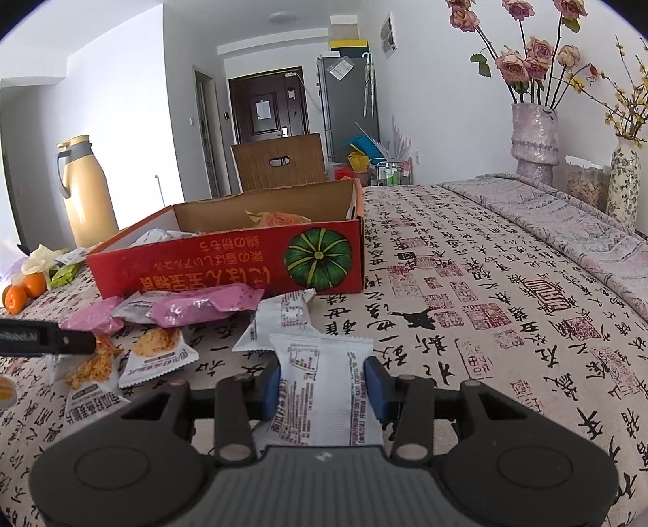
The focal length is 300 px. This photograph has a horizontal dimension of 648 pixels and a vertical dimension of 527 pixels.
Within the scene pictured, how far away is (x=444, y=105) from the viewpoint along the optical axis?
1.23m

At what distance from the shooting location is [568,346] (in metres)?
0.17

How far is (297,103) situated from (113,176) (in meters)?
3.01

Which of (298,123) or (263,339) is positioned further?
(298,123)

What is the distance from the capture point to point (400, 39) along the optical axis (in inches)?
58.78

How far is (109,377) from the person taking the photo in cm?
16.6

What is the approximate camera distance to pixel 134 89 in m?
1.97

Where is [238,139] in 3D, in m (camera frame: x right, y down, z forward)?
(-1.389, -2.461, 4.247)

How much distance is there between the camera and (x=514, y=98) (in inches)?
20.35

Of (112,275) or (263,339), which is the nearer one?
(263,339)

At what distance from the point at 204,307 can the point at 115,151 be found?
321.1cm

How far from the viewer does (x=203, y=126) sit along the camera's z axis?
315.2 cm

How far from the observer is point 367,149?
8.267 feet

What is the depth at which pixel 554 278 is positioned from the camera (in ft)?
0.85

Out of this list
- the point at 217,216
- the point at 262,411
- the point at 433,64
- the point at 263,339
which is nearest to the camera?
the point at 262,411

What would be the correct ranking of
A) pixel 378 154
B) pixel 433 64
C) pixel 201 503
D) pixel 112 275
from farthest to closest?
pixel 378 154, pixel 433 64, pixel 112 275, pixel 201 503

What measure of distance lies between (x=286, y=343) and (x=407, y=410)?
7.5 cm

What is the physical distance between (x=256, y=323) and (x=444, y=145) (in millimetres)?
1563

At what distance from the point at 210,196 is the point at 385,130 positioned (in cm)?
214.7

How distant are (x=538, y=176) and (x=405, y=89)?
5.354 feet

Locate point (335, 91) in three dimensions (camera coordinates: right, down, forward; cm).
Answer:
(11.1, -205.1, 257.0)

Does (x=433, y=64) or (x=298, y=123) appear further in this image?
(x=298, y=123)

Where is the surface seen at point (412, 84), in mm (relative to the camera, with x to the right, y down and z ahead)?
(571, -1361, 1565)
